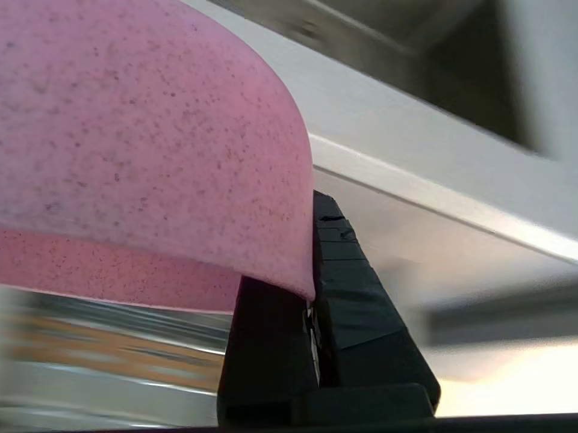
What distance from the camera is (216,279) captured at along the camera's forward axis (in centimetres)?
16.4

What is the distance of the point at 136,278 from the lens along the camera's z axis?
16.6cm

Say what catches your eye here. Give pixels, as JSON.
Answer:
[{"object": "pink bowl", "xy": [77, 132]}]

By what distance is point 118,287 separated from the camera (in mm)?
165

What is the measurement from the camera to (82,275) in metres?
0.16

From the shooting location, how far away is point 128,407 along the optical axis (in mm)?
484

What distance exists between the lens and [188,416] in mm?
500
